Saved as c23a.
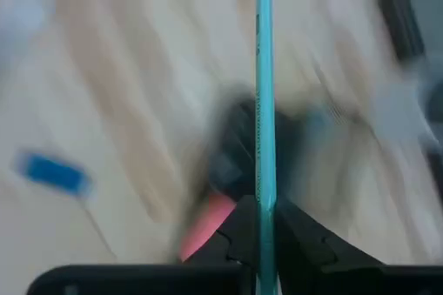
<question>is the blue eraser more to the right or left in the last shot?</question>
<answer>Left.</answer>
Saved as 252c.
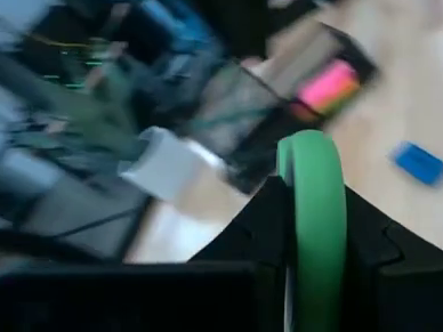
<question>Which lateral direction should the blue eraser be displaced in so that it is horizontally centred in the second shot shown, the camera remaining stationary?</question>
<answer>Left.</answer>
